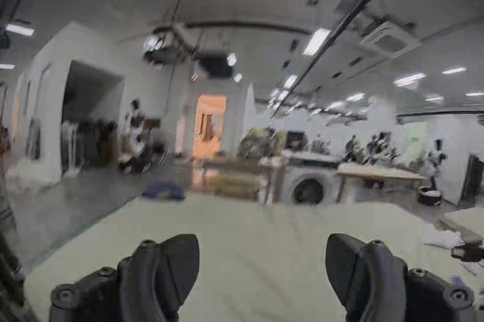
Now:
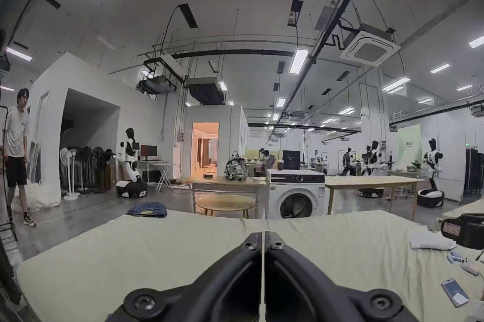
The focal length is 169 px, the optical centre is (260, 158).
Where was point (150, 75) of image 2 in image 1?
[158, 45]
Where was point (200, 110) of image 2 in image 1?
[207, 84]
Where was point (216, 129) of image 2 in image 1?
[223, 104]
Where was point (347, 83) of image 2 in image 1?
[359, 69]
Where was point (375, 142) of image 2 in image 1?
[382, 133]
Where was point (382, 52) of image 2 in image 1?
[402, 46]
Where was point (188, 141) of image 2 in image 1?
[192, 115]
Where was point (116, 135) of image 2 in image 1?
[119, 107]
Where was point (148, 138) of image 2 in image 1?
[152, 110]
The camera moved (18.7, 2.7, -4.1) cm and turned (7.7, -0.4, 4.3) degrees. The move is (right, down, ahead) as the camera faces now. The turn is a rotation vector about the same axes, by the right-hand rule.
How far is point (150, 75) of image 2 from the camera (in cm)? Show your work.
Match in image 1: (158, 45)
Lens distortion: too large to triangulate
Estimated depth ~ 458.0 cm
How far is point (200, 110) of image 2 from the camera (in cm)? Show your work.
Match in image 1: (207, 84)
Lens distortion: too large to triangulate
Estimated depth ~ 656.2 cm
